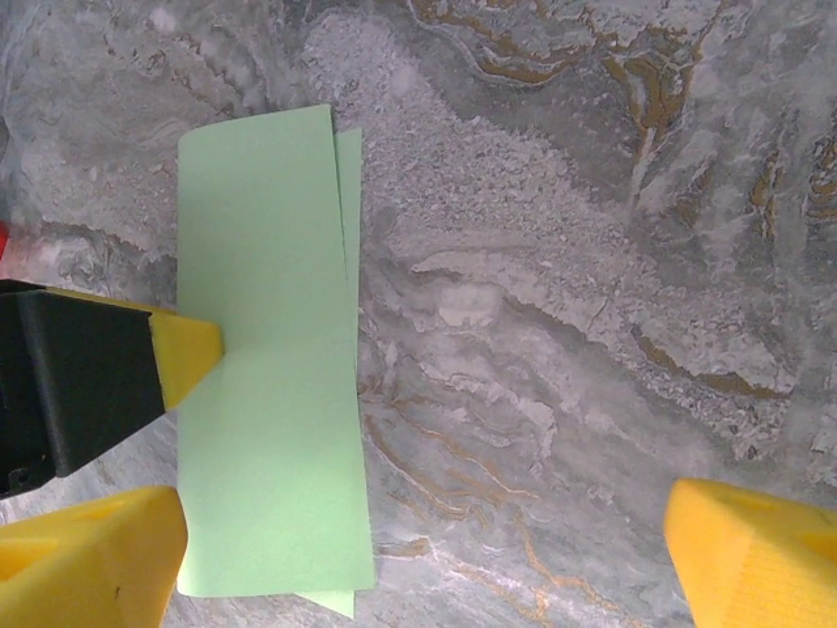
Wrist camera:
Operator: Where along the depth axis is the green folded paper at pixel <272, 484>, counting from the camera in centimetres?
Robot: About 22.8 cm
